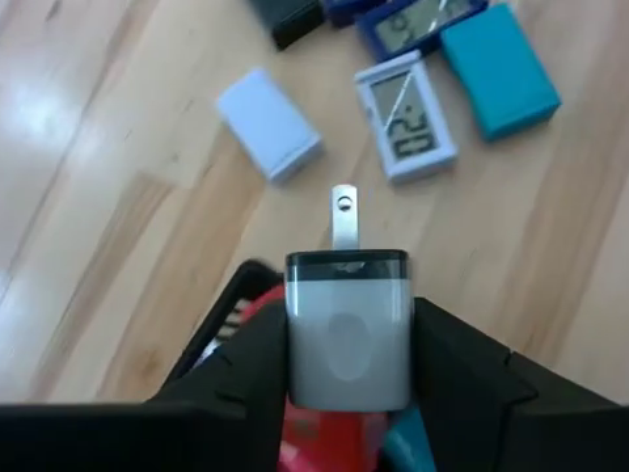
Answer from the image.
The camera sees the teal block at <501, 70> at a depth of 20.8 centimetres.
The camera sees the white block at <269, 123> at a depth of 23.2 centimetres.
The camera sees the white plug adapter at <346, 327> at a depth of 8.9 centimetres.
The camera sees the spot at <47, 30> at a depth of 30.6 centimetres.
The camera sees the spot at <201, 286> at a depth of 23.9 centimetres.
The camera sees the spot at <556, 328> at a depth of 19.4 centimetres.
The camera sees the spot at <557, 334> at a depth of 19.4 centimetres.
The z-distance from the camera to the spot at <298, 279> is 9.2 centimetres.
